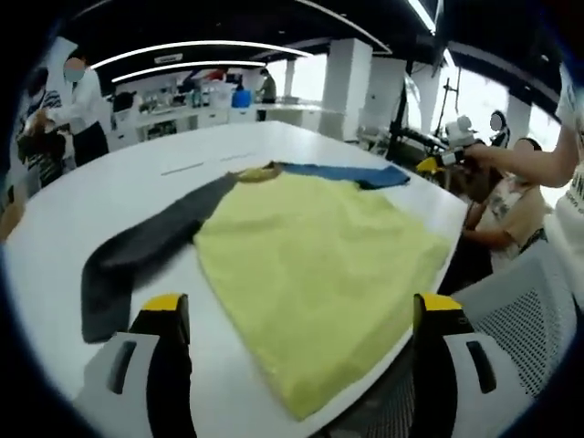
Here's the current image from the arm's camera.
how far is pixel (230, 174) from pixel (240, 345) in real life
I need it in meters.
=> around 0.350 m
Determine whether pixel (142, 246) is positioned at a distance of less than 0.4 m from the camera. Yes or no?
=> yes
Need depth of pixel (185, 303) from the camera. I need it in meters.
=> around 0.095 m
